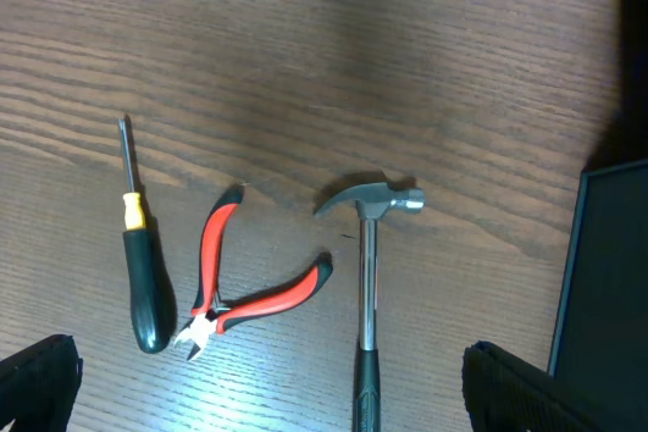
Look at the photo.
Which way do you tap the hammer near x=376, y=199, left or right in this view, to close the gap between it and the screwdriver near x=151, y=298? Left.
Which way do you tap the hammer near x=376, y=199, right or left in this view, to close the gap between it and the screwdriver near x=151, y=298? Left.
